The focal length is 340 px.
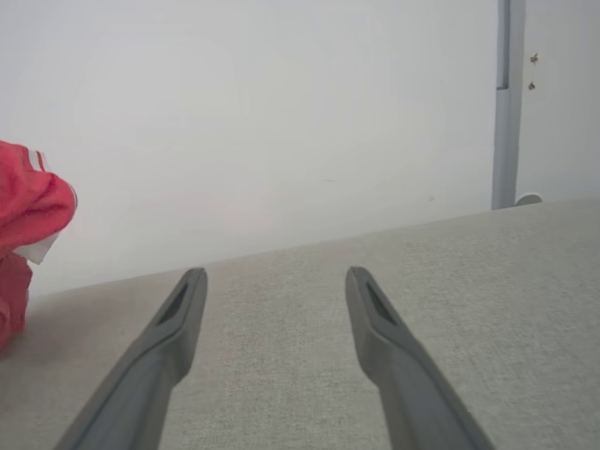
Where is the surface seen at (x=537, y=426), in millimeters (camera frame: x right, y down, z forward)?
(123, 104, 187)

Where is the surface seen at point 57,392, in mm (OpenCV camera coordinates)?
(-205, 142, 270)

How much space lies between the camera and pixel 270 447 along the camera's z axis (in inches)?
8.00

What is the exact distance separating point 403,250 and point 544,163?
0.376 metres

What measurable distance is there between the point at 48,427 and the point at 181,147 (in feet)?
1.185

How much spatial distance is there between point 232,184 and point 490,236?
338 mm

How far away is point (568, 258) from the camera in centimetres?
29.6

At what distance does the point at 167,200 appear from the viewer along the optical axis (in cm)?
51.6

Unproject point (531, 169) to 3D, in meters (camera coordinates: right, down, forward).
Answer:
(0.364, -0.087, 0.568)

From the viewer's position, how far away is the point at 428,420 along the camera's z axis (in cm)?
6.4

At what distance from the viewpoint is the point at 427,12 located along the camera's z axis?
1.438 feet

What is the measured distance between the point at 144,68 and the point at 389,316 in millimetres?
479

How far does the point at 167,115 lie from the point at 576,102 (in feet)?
1.963

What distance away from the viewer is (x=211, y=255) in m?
0.561

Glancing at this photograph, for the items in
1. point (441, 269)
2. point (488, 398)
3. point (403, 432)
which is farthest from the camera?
point (441, 269)

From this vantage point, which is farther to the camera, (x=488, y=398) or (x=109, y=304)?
(x=109, y=304)

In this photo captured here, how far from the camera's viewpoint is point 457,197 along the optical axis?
0.544 metres

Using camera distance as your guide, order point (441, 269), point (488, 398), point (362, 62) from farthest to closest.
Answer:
point (362, 62) > point (441, 269) > point (488, 398)

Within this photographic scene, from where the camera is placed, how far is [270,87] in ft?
1.507

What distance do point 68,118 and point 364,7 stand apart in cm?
43.1

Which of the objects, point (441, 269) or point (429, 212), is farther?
point (429, 212)

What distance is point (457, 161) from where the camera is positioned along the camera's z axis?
1.708ft
